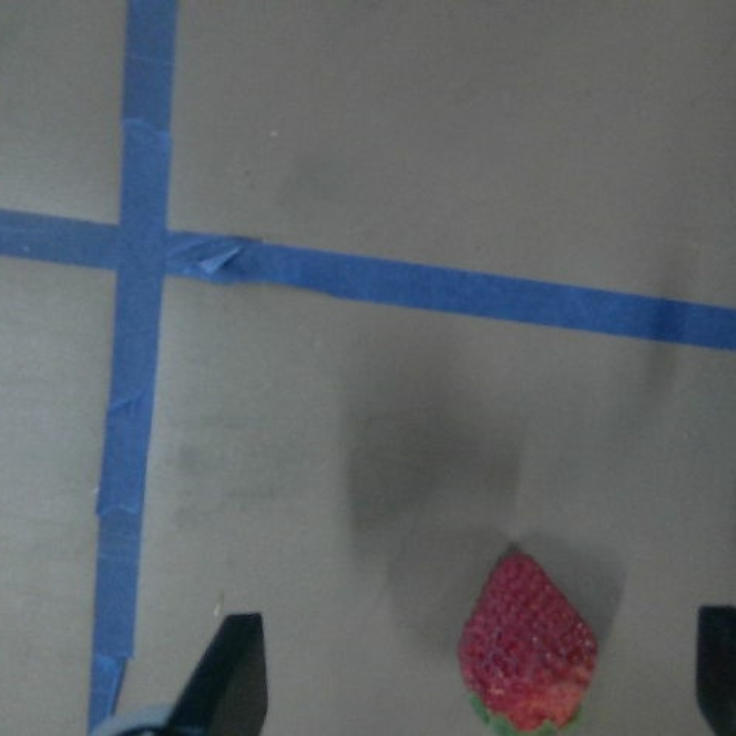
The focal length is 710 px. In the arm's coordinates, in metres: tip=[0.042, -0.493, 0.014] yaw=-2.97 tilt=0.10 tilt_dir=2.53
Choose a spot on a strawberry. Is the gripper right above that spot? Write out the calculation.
Strawberry: at (528, 650)
Spot straight below the gripper: (473, 616)
Offset right in the picture: about 0.011 m
Offset up in the picture: about -0.003 m
Picture right, in the arm's axes = (cos(yaw), sin(yaw)) = (cos(-2.97), sin(-2.97)) = (-0.985, -0.171)
Picture up, in the arm's axes = (-sin(yaw), cos(yaw)) = (0.171, -0.985)
Move = offset right * picture right + offset up * picture up = 0.011 * (-0.985, -0.171) + (-0.003) * (0.171, -0.985) = (-0.011, 0.001) m
New position = tip + move = (0.042, -0.493) + (-0.011, 0.001) = (0.031, -0.492) m
Length of the move = sqrt((-0.011)^2 + 0.001^2) = 0.011 m
Lined up (within 0.02 m)? 0.011 < 0.02, so yes
